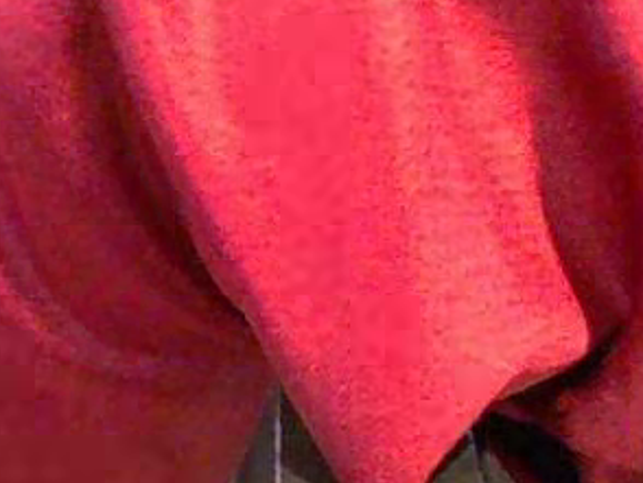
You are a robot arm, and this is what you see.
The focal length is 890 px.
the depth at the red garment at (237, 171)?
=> 7.9 cm
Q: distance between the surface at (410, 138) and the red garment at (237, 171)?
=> 1.6 cm
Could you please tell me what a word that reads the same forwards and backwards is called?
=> A palindrome
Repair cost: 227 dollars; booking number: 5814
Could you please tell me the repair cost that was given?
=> The repair cost is 227 dollars.
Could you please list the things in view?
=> Red fabric, greyish surface with pale lines
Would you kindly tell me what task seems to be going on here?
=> Possibly handling or folding cloth
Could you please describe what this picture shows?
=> It is a close-up of bright red, draped fabric with soft folds, with a bit of a greyish surface with pale lines visible at the bottom.
